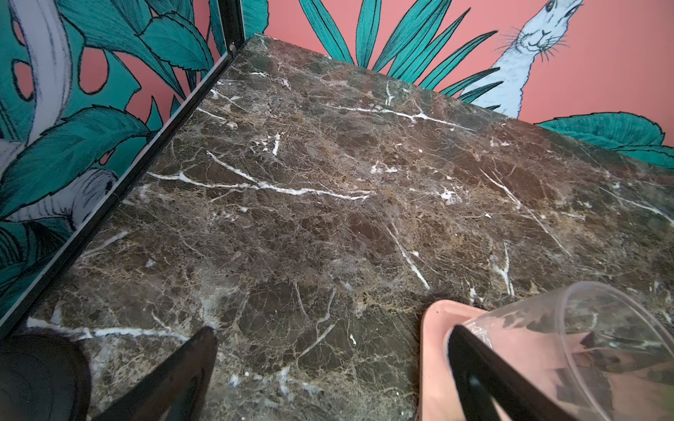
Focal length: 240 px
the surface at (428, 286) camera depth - 28.5 cm.
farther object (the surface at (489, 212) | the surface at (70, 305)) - The surface at (489, 212).
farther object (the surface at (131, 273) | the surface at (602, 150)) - The surface at (602, 150).
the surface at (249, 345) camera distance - 22.6 cm.
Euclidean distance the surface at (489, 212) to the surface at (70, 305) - 50.5 cm.
